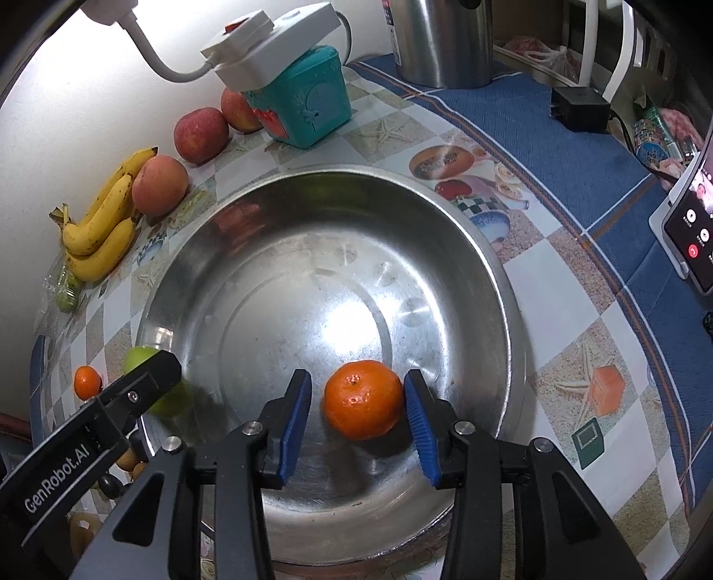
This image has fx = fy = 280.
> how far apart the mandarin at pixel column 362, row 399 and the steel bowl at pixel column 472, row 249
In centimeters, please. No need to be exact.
Around 8 centimeters, point to point.
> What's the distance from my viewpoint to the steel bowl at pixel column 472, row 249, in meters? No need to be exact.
Looks like 0.12 meters.
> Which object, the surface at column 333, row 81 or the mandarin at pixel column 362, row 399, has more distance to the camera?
Farther: the surface at column 333, row 81
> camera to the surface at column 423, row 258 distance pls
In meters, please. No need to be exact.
It's 0.15 meters away.
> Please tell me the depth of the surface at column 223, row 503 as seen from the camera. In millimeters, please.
Estimated at 46 millimeters.
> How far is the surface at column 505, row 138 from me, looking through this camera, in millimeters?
Roughly 180 millimeters.
